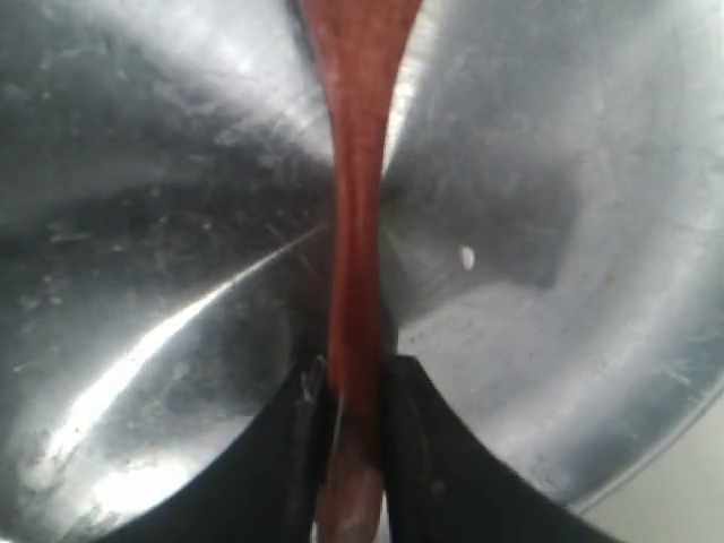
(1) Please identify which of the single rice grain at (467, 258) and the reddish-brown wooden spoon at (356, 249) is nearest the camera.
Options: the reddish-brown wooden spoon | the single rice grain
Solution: the reddish-brown wooden spoon
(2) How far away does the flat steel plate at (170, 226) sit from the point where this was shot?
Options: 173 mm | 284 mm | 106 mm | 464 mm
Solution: 106 mm
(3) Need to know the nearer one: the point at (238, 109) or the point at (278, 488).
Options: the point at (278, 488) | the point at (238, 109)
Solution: the point at (278, 488)
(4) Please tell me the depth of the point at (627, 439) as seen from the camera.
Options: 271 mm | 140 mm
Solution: 140 mm
